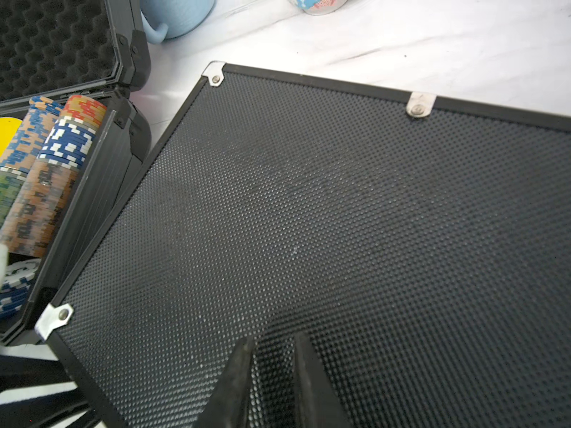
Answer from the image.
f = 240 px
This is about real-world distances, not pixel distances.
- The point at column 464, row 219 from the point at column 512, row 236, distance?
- 1.6 cm.
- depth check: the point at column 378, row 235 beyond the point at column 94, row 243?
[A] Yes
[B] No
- B
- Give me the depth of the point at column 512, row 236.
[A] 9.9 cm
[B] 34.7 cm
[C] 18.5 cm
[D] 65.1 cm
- A
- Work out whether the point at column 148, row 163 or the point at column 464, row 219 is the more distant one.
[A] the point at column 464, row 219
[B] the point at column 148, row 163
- B
